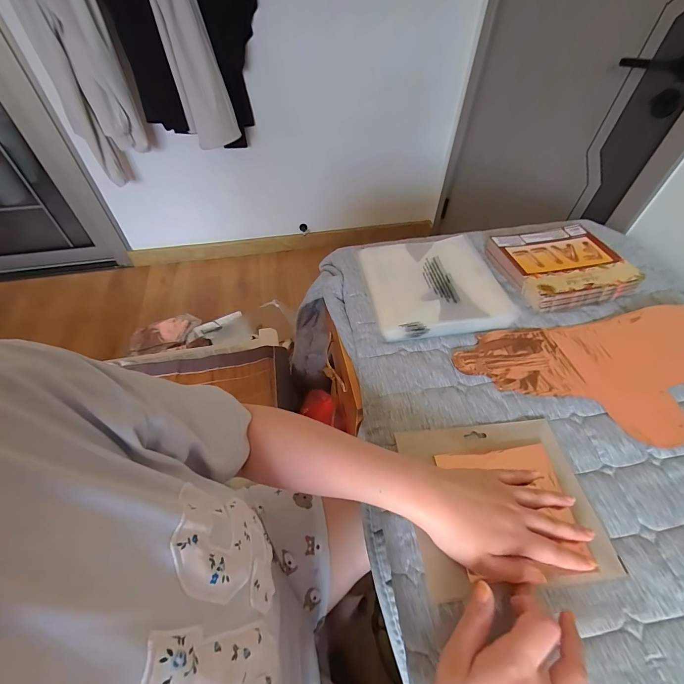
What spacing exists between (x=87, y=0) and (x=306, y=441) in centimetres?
109.2

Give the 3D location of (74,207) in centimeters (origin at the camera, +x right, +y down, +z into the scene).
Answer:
(-109.0, -54.8, 135.8)

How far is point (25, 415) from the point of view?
0.191 meters

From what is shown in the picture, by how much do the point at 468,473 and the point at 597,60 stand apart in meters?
1.923

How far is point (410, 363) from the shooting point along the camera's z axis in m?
0.476

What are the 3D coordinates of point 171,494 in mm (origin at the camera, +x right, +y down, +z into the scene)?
(-121, 109, 237)

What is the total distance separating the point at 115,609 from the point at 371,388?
34.0cm

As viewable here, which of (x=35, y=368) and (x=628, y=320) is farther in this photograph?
(x=628, y=320)

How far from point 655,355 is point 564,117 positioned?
60.31 inches

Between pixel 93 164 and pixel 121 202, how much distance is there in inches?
8.13

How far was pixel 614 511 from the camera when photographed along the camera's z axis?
36.1 centimetres

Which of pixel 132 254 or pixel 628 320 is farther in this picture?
pixel 132 254

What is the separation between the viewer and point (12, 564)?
6.06 inches

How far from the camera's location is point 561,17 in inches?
49.70

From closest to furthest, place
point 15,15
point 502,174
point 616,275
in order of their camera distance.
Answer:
point 616,275 → point 15,15 → point 502,174

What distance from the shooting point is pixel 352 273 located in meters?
0.601

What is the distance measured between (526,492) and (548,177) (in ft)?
6.098

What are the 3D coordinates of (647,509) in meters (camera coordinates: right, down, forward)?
(0.330, 0.181, 0.361)

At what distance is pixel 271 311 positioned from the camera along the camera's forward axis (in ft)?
3.824

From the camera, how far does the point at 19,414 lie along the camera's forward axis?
188 millimetres

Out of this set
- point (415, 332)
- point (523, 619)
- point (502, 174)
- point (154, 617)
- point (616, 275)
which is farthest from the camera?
point (502, 174)

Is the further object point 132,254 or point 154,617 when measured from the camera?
point 132,254

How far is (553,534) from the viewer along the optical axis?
32.3 cm
